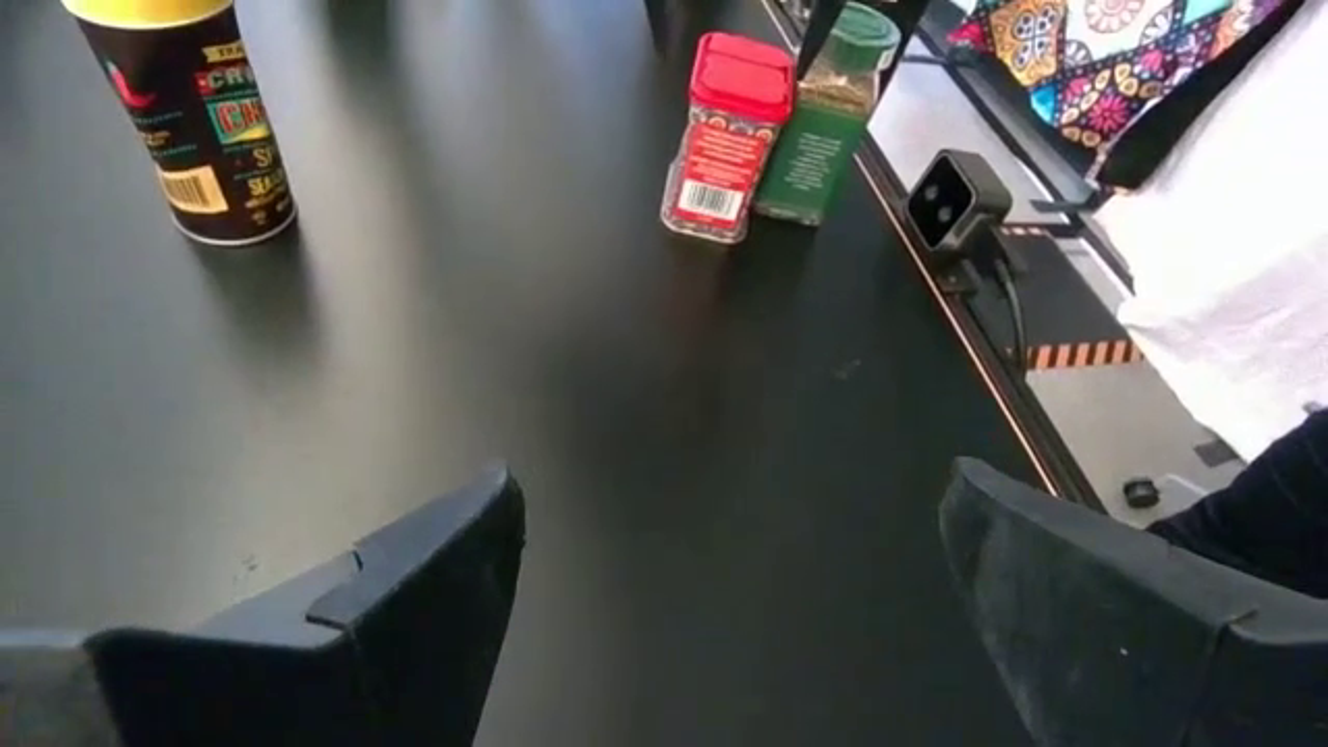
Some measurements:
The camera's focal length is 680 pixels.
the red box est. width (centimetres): 4.2
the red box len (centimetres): 9.7
